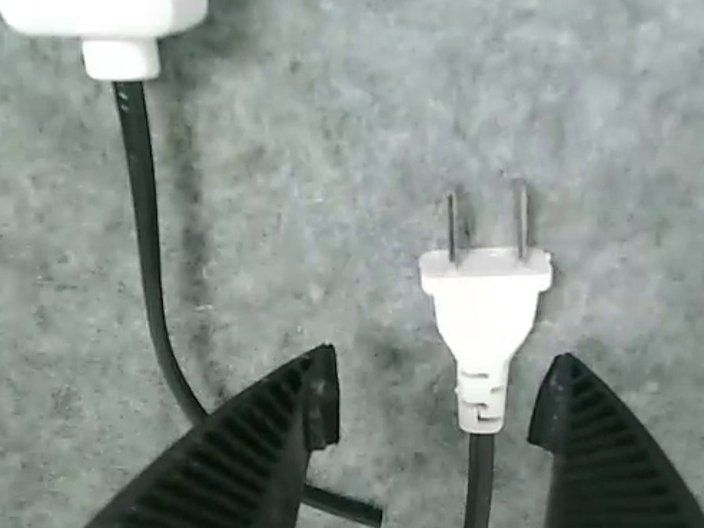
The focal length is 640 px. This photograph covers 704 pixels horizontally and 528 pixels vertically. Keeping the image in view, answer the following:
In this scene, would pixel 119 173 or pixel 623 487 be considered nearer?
pixel 623 487

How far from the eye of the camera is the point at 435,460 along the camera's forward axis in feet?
0.504

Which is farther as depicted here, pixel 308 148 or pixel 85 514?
pixel 85 514

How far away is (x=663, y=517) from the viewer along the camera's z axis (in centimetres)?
8.1

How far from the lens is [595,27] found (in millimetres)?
107

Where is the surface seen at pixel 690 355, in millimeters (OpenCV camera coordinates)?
(72, 19, 134)

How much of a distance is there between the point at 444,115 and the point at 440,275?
3.0 cm

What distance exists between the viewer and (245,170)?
12.6 cm

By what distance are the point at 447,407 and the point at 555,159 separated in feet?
0.202

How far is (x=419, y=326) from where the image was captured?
13.8 centimetres

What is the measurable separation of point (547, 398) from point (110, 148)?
0.094 m

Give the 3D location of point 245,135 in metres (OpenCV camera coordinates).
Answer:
(-0.020, -0.024, 0.123)

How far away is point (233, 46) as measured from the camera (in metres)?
0.116

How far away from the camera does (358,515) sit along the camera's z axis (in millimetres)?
160

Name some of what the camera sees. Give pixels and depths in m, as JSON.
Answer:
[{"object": "grey mat", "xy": [690, 93], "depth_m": 0.110}]

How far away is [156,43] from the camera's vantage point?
0.362 feet

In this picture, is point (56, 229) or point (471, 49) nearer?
point (471, 49)

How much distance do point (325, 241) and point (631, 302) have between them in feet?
0.210
